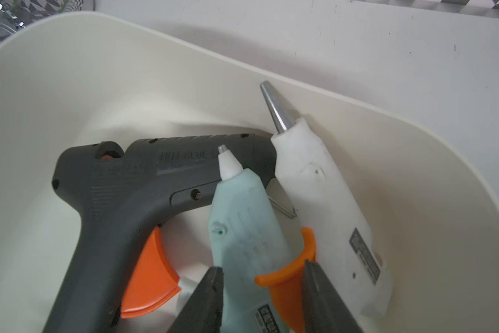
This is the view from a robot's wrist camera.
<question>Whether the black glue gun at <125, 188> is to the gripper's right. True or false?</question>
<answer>False</answer>
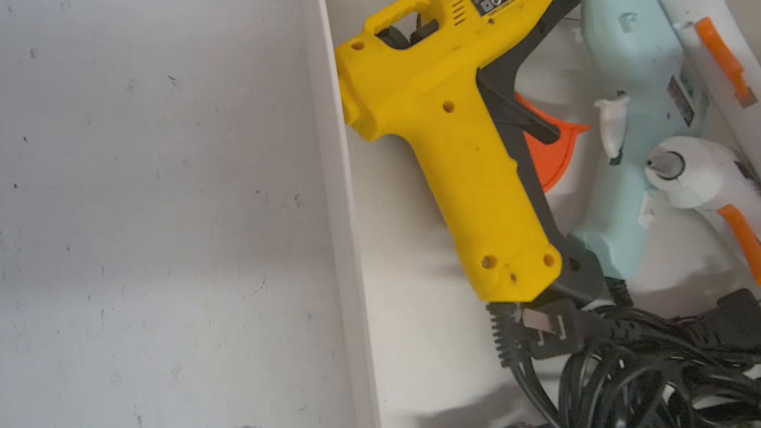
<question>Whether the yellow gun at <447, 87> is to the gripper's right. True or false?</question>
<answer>True</answer>
